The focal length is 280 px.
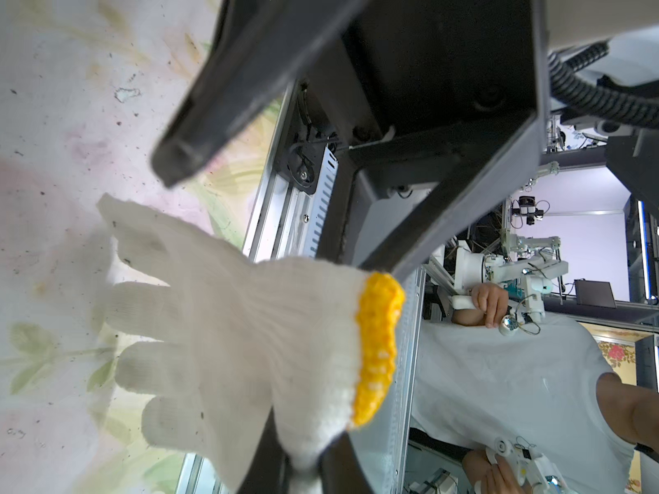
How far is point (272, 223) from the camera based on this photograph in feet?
1.005

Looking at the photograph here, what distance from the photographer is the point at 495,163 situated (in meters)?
0.080

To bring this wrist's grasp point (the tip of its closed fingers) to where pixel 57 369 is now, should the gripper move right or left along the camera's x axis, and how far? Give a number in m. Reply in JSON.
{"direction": "left", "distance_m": 0.162}

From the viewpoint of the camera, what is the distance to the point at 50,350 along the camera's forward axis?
157mm

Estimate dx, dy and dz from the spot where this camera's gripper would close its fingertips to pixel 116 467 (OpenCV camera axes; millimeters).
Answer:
(-145, 101, 94)

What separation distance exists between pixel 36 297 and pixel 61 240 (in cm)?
3.4

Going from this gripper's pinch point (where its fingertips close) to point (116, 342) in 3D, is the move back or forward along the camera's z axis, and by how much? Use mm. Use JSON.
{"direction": "forward", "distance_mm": 91}

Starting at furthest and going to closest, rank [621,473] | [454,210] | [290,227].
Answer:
[621,473] > [290,227] > [454,210]

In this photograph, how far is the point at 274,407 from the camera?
65mm

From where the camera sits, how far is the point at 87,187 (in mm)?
169

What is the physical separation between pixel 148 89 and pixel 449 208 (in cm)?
23.3

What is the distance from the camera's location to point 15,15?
139 millimetres

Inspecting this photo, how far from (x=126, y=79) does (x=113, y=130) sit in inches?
1.49

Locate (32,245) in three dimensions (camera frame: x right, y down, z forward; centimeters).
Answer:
(-17.7, -0.1, 14.8)

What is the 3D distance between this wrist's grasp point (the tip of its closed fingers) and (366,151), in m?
0.090

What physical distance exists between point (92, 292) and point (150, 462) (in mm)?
137

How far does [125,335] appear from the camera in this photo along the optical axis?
0.628 feet

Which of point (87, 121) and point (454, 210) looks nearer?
point (454, 210)

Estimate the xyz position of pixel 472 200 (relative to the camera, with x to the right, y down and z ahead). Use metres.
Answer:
(0.038, -0.012, 0.079)

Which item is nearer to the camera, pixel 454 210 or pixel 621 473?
pixel 454 210

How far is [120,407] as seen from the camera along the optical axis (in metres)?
0.190

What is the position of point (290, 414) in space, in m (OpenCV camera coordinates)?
(-0.009, 0.035, 0.062)

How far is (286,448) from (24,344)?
18.8 centimetres

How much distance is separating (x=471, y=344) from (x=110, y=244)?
3.451 feet

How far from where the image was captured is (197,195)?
23.4 centimetres

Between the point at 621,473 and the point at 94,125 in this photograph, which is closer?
the point at 94,125

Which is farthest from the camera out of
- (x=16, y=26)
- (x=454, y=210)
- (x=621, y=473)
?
(x=621, y=473)
